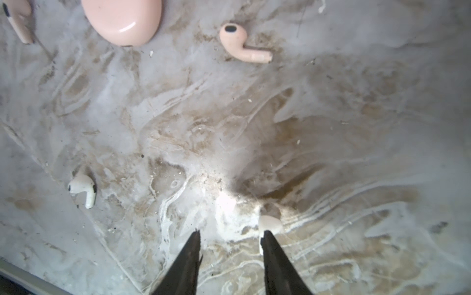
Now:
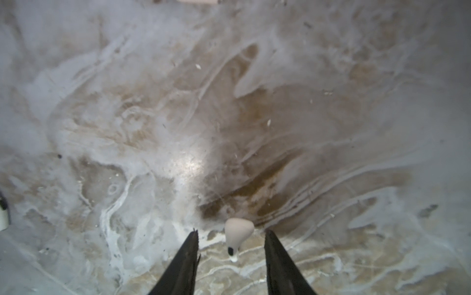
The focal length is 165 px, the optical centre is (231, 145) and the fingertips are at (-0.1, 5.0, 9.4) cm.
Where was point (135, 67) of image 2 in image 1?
[207, 99]
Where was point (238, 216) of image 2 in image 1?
[269, 216]
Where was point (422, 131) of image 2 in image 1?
[425, 156]
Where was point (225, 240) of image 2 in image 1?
[256, 236]
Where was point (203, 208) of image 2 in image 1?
[241, 205]
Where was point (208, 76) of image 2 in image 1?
[256, 107]
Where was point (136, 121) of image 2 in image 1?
[201, 135]
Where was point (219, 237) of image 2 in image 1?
[251, 232]
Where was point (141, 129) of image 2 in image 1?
[204, 140]
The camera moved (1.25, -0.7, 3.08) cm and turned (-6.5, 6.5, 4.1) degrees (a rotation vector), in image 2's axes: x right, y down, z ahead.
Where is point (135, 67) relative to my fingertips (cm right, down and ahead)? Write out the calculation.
In image 1: (207, 99)
Lens distortion: small
Corrected for the turn = (207, 99) rotated by (6.5, -6.5, -4.1) degrees = (182, 79)
Disparity in x = 182 - 135 = 47 px
Pixels from centre = 182 - 231 = -49 px
Depth = (focal length × move right - pixels from centre × move ahead) / disparity = (165 × 1.25 - (-49) × 3.08) / 47 = (206.25 - (-150.92)) / 47 = 357.17 / 47 = 7.6 cm
Right of the camera ≈ -4.4 cm
Down from the camera ≈ -3.3 cm
From the fingertips = (right, down, depth) - fingertips = (-4.4, -3.3, 7.6) - (-0.1, 5.0, 9.4) = (-4.3, -8.3, -1.8) cm
Between the fingers? no
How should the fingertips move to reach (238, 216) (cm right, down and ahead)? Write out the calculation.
In image 1: (269, 216)
Lens distortion: small, but non-square pixels can throw off triangulation
Estimated depth ≈ 9.9 cm
Right of the camera ≈ 0.4 cm
Down from the camera ≈ 4.0 cm
From the fingertips = (right, down, depth) - fingertips = (0.4, 4.0, 9.9) - (-0.1, 5.0, 9.4) = (0.5, -1.0, 0.5) cm
Between the fingers? maybe
